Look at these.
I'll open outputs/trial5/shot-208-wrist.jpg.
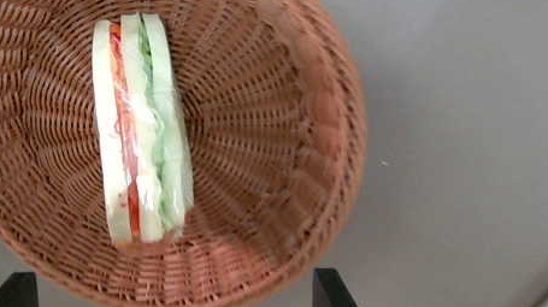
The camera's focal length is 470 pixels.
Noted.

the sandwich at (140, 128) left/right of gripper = Left.
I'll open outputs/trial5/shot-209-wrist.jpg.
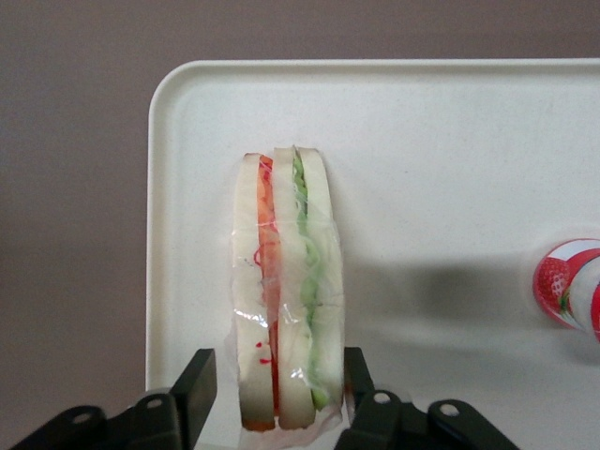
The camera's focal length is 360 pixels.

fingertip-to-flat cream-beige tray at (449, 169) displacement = 4 inches right, 3 inches up, 2 inches forward.
